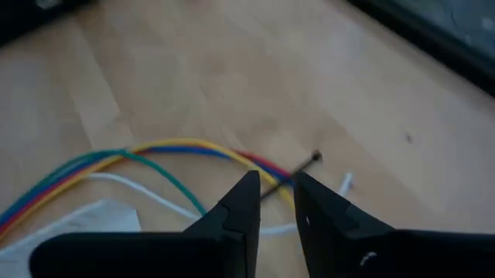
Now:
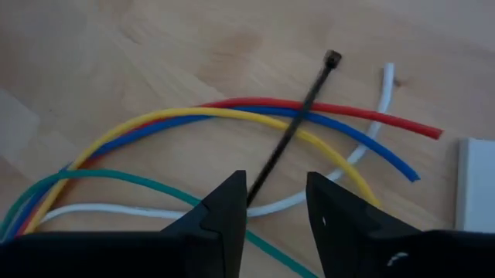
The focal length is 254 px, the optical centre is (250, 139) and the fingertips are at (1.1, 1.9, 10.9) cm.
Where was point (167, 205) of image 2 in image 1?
[186, 206]
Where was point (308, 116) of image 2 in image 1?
[289, 182]
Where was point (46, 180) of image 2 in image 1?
[103, 152]
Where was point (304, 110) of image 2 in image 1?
[289, 177]
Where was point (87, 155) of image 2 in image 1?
[144, 147]
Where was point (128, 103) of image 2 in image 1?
[185, 130]
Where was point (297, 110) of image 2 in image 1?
[285, 175]
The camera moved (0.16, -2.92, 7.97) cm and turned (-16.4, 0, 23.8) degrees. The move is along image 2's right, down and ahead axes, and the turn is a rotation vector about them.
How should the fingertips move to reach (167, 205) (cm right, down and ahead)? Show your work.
Match in image 1: (186, 206)
Lens distortion: small
Without the rotation = (186, 206) rotated by (16.4, 0, -23.8) degrees = (205, 153)
Shift in y = 153 - 205 = -52 px
Pixels from centre = 153 - 139 = 14 px
Depth = (focal length * move down - pixels from centre * move ahead) / shift = (254 * (-2.92) - 14 * 7.97) / (-52) = (-741.68 - 111.58) / (-52) = -853.26 / (-52) = 16.4 cm
Right of the camera = (x - centre x) * depth / focal length = (167 - 250) * 16.4 / 254 = -5.4 cm
Down from the camera = (y - centre y) * depth / focal length = (205 - 139) * 16.4 / 254 = 4.3 cm
Offset = (right, down, depth) - fingertips = (-5.4, 4.3, 16.4) - (1.1, 1.9, 10.9) = (-6.5, 2.4, 5.5) cm
Between the fingers? no
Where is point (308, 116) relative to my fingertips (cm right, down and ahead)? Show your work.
Match in image 1: (289, 182)
Lens distortion: small
Without the rotation = (289, 182) rotated by (16.4, 0, -23.8) degrees = (288, 91)
Shift in y = 91 - 116 = -25 px
Pixels from centre = 91 - 139 = -48 px
Depth = (focal length * move down - pixels from centre * move ahead) / shift = (254 * (-2.92) - (-48) * 7.97) / (-25) = (-741.68 - (-382.56)) / (-25) = -359.12 / (-25) = 14.4 cm
Right of the camera = (x - centre x) * depth / focal length = (308 - 250) * 14.4 / 254 = 3.3 cm
Down from the camera = (y - centre y) * depth / focal length = (116 - 139) * 14.4 / 254 = -1.3 cm
Offset = (right, down, depth) - fingertips = (3.3, -1.3, 14.4) - (1.1, 1.9, 10.9) = (2.2, -3.2, 3.5) cm
Between the fingers? no
